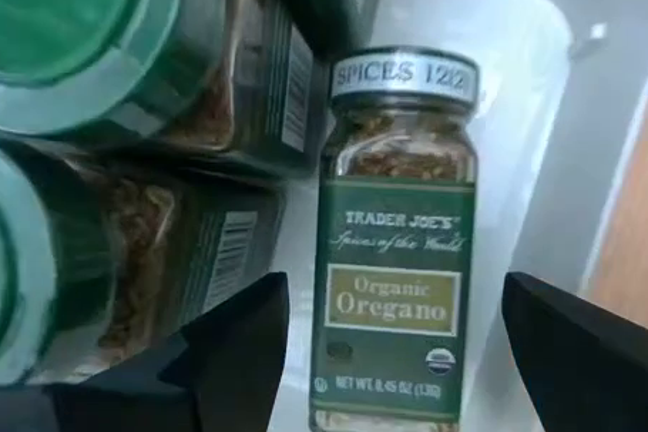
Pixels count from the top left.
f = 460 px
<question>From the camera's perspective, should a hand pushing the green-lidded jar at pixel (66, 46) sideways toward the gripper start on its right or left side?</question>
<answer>left</answer>
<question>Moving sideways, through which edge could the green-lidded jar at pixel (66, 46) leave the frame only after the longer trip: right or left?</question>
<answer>right</answer>
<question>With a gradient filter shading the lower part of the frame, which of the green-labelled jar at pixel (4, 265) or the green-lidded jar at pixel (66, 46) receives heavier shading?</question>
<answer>the green-labelled jar</answer>
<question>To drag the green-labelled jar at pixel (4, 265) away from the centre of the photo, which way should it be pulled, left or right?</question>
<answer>left</answer>
